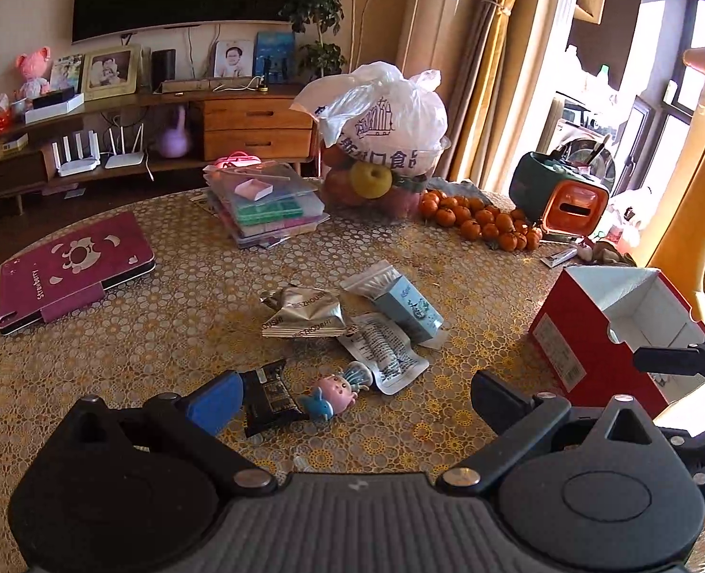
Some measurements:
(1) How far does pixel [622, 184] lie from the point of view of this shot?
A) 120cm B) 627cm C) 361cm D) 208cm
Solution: D
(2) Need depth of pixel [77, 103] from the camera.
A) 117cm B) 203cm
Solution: A
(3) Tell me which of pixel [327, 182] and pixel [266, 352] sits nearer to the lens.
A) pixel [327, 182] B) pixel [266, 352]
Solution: B
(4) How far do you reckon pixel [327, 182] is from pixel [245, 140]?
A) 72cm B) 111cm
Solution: B
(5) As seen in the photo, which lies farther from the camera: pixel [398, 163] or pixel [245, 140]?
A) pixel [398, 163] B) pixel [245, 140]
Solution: B
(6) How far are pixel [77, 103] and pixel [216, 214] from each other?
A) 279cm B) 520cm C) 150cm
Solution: C
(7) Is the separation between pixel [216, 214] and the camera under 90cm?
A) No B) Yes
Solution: B
